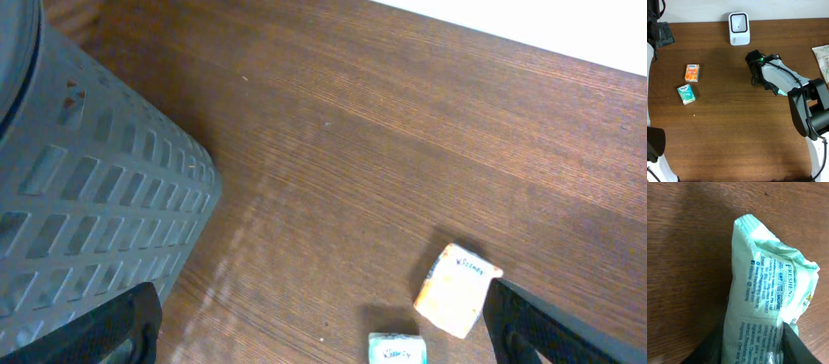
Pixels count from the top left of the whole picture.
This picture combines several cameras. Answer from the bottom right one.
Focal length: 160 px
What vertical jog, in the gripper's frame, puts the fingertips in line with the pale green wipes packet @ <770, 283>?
3cm up
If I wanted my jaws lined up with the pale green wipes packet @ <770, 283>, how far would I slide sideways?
1cm to the right
